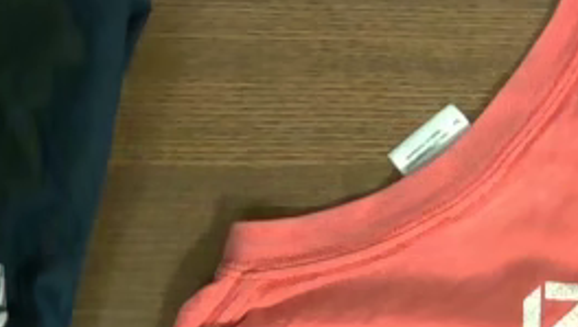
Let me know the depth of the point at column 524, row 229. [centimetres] about 27.5 centimetres
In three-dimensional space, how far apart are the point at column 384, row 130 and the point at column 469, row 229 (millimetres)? about 51 millimetres
